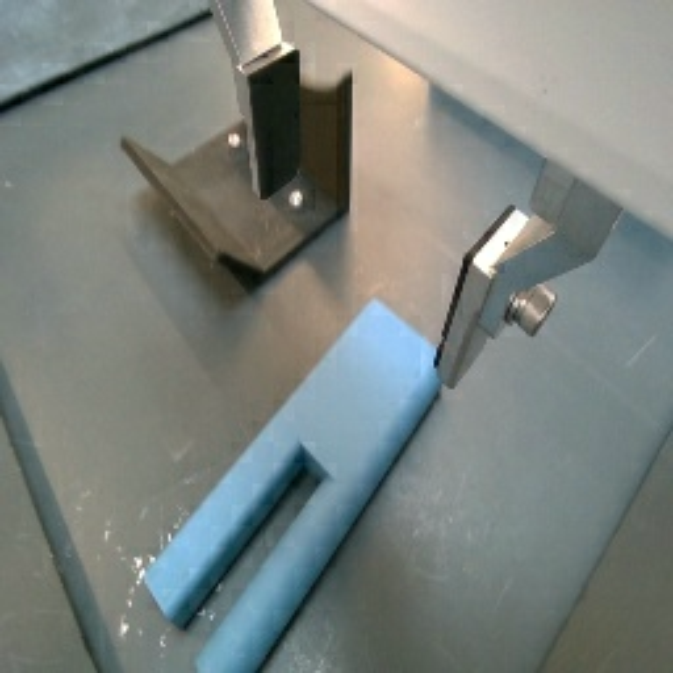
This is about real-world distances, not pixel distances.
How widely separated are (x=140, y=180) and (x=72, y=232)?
0.058m

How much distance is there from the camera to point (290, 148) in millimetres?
162

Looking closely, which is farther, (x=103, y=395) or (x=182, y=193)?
(x=182, y=193)

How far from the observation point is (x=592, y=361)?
9.08 inches

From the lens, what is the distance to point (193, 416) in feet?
0.724

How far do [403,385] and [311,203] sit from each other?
132 mm

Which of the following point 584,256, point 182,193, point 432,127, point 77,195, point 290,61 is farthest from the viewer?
point 432,127

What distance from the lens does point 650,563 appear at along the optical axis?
16.2 centimetres

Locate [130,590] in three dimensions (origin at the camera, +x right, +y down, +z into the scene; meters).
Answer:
(-0.088, 0.083, 0.181)

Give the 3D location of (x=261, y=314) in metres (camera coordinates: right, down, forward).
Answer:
(-0.041, -0.012, 0.253)

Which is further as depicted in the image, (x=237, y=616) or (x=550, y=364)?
(x=550, y=364)

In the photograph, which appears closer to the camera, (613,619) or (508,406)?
(613,619)

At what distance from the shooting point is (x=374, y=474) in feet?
0.611

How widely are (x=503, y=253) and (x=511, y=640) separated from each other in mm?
131

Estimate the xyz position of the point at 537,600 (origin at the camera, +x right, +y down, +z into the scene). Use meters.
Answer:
(0.089, 0.084, 0.175)

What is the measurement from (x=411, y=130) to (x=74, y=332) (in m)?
0.273

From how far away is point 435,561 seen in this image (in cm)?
18.3

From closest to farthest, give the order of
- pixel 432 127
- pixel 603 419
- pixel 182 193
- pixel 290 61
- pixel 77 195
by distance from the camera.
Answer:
1. pixel 290 61
2. pixel 603 419
3. pixel 182 193
4. pixel 77 195
5. pixel 432 127

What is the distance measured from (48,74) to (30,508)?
338mm

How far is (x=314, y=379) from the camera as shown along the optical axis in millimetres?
206

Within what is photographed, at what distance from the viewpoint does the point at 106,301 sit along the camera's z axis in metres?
0.261

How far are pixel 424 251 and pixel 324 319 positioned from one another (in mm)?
79

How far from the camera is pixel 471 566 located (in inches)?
7.17
